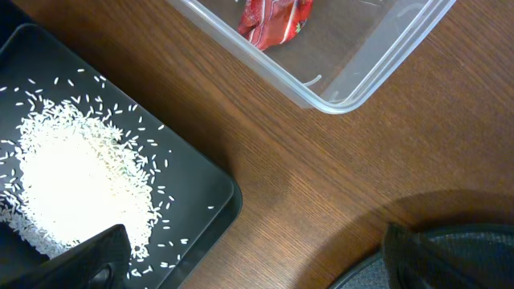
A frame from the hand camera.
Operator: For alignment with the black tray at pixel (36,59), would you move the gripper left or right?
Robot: Left
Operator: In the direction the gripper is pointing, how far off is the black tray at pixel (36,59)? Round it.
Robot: Approx. 0.18 m
